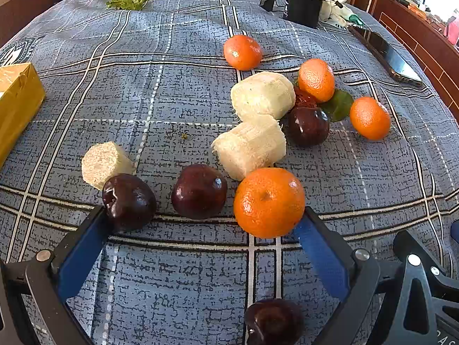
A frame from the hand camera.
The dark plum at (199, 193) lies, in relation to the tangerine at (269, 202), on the left side of it in the image.
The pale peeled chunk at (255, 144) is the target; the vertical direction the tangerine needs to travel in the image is up.
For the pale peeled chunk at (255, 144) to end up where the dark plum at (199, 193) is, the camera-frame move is 2.9 cm to the left, 2.3 cm down and 1.0 cm back.
